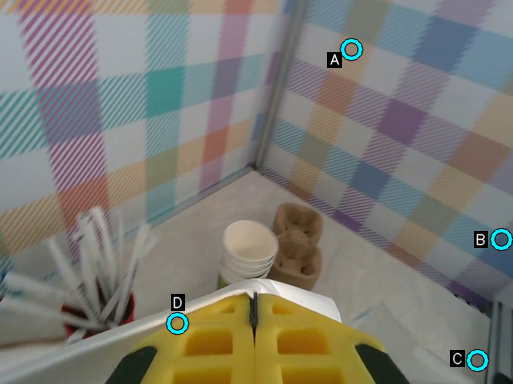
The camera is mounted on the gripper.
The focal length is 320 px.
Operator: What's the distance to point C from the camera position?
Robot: About 24.6 inches from the camera.
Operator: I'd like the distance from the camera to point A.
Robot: Maybe 29.3 inches.
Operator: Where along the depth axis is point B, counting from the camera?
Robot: Somewhere near 27.9 inches.
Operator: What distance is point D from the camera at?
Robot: Roughly 2.8 inches from the viewpoint.
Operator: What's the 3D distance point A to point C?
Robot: Around 28.5 inches, point to point.
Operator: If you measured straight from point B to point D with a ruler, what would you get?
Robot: Somewhere around 34.2 inches.
